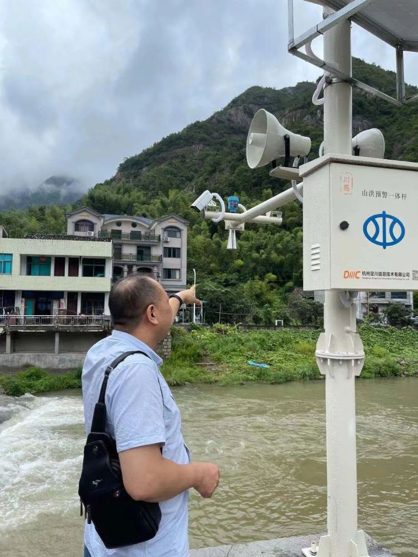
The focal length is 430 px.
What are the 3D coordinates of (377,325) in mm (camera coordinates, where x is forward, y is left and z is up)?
(29594, -11676, -3272)

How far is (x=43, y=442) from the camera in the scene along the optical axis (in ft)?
34.1

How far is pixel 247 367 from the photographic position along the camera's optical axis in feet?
66.6

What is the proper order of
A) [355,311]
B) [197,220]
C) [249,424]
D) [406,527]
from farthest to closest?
[197,220], [249,424], [406,527], [355,311]

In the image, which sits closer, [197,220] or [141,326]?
[141,326]

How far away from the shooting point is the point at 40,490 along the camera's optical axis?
7.59 metres

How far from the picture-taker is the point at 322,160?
2.28 meters

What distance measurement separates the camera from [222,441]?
10.6 meters

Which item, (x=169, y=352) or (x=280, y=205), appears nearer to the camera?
(x=280, y=205)

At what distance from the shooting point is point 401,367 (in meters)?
21.9

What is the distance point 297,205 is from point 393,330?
113 ft

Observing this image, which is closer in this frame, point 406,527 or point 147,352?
point 147,352

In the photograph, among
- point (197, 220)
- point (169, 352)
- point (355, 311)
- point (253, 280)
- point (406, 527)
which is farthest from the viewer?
point (197, 220)

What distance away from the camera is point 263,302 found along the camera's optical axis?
36.9 metres

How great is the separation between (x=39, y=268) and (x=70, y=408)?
33.6 ft

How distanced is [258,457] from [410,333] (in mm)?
22176

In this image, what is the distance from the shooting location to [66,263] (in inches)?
862

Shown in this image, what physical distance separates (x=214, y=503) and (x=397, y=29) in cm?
691

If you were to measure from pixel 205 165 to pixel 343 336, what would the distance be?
77.9 metres

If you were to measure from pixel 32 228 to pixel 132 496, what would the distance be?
41007mm

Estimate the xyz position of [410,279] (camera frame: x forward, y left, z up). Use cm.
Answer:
(236, -112, -1)

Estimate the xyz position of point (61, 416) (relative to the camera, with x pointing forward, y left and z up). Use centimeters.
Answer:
(1275, 443, -415)

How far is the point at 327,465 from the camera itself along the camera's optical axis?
2541 millimetres
